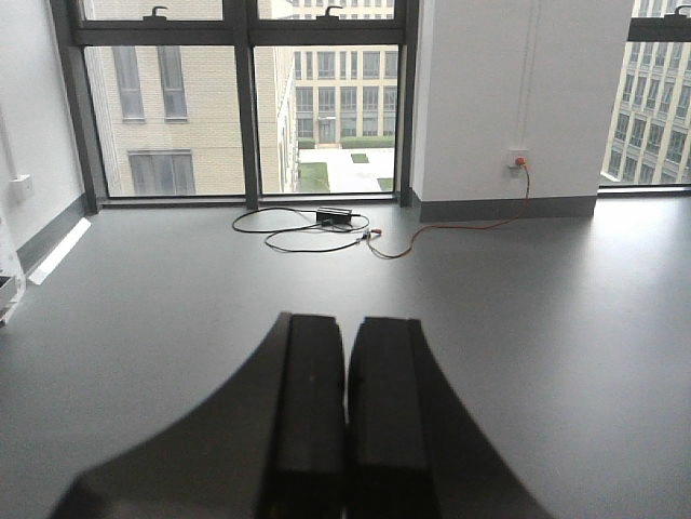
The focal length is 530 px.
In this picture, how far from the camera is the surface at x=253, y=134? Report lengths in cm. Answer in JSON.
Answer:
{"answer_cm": 269.1}
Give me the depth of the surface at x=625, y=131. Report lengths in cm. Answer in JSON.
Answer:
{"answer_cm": 286.9}
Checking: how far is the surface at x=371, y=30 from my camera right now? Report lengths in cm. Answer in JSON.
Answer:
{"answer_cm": 258.5}
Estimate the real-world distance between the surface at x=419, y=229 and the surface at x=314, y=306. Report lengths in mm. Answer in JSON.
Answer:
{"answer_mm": 851}
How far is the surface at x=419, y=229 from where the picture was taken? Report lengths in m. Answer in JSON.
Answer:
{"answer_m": 2.533}
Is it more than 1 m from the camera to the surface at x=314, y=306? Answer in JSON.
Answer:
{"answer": true}
